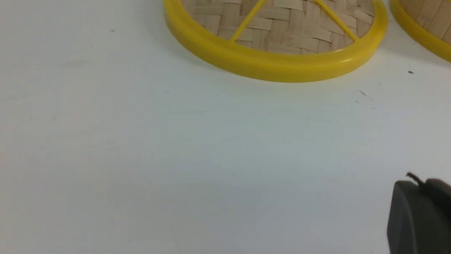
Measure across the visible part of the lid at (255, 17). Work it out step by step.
True span ≈ 20.9 cm
Endpoints: (166, 15), (386, 21)
Span in the image = √((386 − 166)² + (21 − 15)²) = 220 px
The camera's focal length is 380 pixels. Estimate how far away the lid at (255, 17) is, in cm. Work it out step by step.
Distance = focal length × true span / span in the image = 380 × 20.9 / 220 = 36.1 cm
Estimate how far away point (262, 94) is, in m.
0.303
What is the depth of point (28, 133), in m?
0.248
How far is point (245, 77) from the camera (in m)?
0.315
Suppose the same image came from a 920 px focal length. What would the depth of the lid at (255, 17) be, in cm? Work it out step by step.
Distance = focal length × true span / span in the image = 920 × 20.9 / 220 = 87.4 cm
